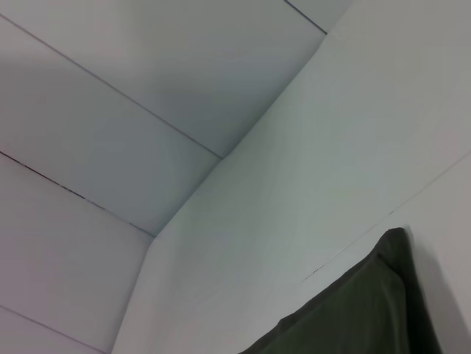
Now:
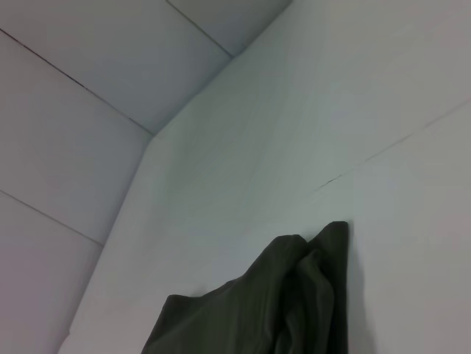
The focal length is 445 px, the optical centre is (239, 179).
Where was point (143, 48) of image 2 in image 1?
[139, 158]
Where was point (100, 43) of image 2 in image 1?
[99, 158]
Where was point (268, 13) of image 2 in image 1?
[250, 117]
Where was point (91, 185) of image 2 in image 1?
[95, 293]
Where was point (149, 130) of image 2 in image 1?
[150, 232]
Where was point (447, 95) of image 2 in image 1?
[404, 187]
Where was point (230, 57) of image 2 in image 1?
[219, 159]
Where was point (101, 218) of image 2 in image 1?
[106, 327]
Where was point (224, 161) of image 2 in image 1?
[220, 258]
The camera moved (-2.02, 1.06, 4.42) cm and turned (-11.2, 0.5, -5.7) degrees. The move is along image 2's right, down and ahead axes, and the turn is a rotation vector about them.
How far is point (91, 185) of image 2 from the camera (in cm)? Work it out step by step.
Same point in image 1: (95, 293)
Lens distortion: small
Corrected for the turn = (95, 293) rotated by (11.2, -0.5, 5.7) degrees = (89, 189)
Parallax in y = 189 − 185 = 4 px, too small to triangulate
Estimated depth ≈ 112.3 cm
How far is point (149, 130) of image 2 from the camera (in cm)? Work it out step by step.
Same point in image 1: (150, 232)
Lens distortion: small
Corrected for the turn = (150, 232) rotated by (11.2, -0.5, 5.7) degrees = (146, 136)
Parallax in y = 136 − 130 = 6 px, too small to triangulate
Estimated depth ≈ 129.2 cm
